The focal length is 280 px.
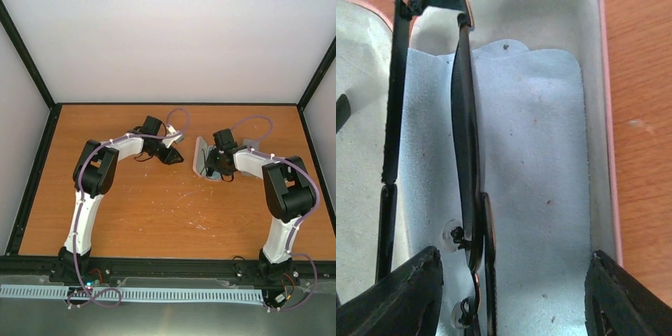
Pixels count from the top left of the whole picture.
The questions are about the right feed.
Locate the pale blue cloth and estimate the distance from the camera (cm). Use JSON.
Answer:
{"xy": [533, 140], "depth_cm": 10.3}

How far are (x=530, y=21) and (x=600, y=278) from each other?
9.3 cm

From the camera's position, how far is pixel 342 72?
0.418 feet

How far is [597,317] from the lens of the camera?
8.6 cm

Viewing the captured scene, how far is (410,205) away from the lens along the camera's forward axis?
0.114m

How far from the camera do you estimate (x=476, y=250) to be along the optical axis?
104 mm

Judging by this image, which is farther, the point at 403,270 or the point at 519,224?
the point at 519,224

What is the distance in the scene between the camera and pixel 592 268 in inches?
3.66

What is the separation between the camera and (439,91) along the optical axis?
0.365 ft

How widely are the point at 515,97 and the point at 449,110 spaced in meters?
0.027

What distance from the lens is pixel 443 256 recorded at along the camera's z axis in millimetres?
113

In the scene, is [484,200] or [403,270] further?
[484,200]

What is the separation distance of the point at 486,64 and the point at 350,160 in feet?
0.257

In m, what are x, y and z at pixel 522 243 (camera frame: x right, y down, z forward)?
(0.007, 0.029, 0.106)

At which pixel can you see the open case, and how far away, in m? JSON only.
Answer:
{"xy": [606, 106], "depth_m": 0.095}

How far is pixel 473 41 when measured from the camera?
10.9cm

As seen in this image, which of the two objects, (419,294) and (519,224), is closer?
(419,294)

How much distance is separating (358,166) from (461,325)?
3.29 inches

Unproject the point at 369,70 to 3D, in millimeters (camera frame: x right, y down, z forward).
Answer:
(-61, -44, 125)
